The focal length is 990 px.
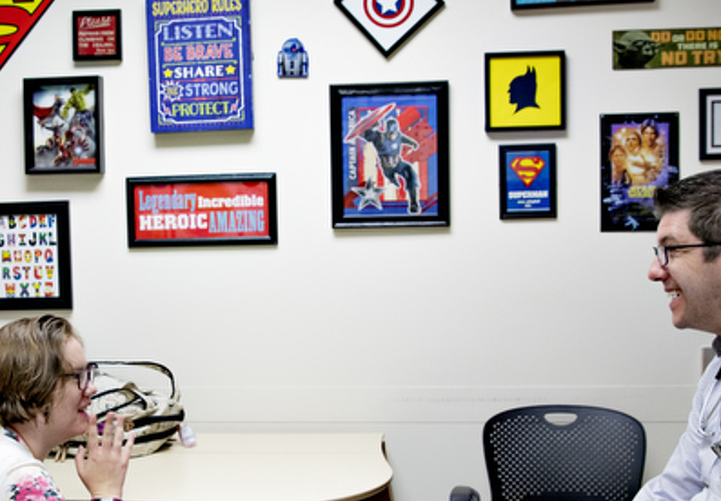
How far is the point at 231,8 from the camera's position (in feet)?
10.4

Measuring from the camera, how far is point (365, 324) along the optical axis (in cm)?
318

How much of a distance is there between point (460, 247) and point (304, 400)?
2.30 ft

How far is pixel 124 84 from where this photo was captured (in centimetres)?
322

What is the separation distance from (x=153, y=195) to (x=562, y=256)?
1319 millimetres

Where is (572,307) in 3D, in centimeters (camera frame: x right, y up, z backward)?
(66, -18, -315)

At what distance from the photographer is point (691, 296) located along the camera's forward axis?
2012 millimetres

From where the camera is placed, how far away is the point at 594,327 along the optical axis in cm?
315

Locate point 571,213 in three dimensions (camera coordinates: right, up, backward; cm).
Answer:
(65, 11, -315)

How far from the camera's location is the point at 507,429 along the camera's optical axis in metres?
2.91

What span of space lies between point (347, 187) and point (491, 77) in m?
0.56

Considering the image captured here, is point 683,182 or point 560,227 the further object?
point 560,227

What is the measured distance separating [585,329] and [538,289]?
0.19 metres

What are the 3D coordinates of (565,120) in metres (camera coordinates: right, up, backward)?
(0.62, 0.39, -3.14)

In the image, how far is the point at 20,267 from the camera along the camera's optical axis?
3.22 meters

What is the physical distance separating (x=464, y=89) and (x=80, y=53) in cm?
124

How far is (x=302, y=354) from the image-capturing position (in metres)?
3.20

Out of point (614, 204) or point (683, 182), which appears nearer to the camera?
point (683, 182)

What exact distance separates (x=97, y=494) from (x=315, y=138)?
155cm

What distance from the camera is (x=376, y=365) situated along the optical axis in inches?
125
